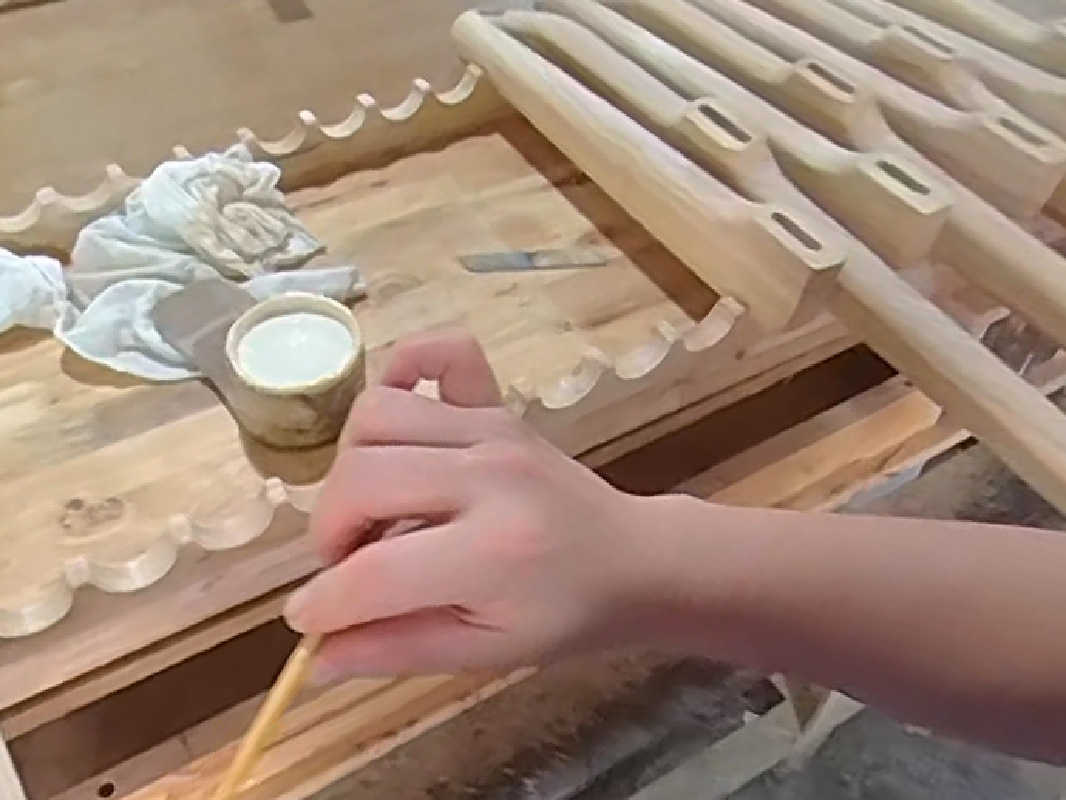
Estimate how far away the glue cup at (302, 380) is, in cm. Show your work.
Endpoints: (293, 292), (293, 448)
Real size: about 9.2 cm
Apparent size = 448 - 292 = 156 px
Focal length: about 950 px
Depth = focal length * real size / apparent size = 950 * 9.2 / 156 = 56.0 cm
